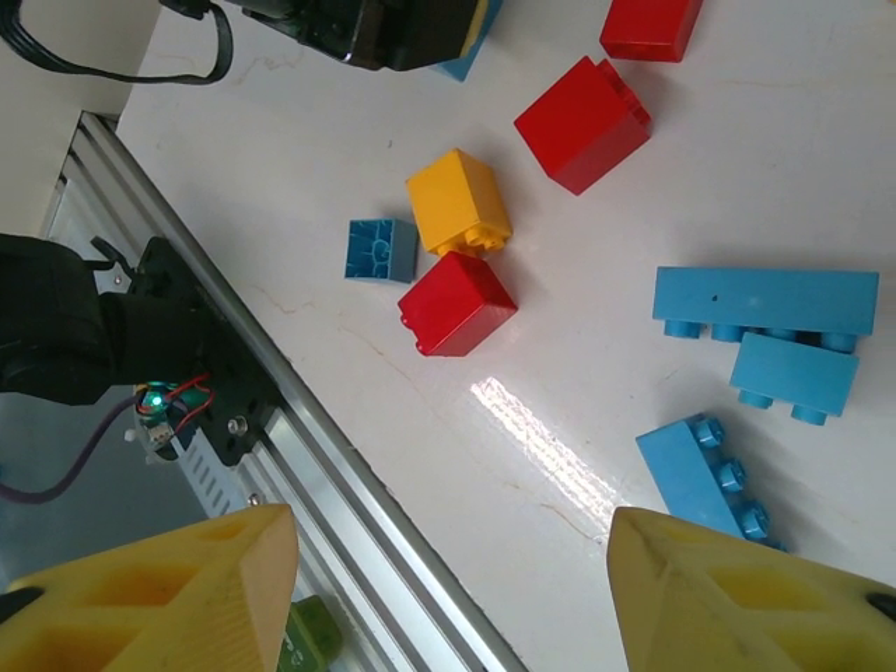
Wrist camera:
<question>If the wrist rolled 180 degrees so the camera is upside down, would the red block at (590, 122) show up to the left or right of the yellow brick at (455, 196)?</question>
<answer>left</answer>
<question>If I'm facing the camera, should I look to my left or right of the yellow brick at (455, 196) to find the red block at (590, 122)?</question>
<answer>left</answer>
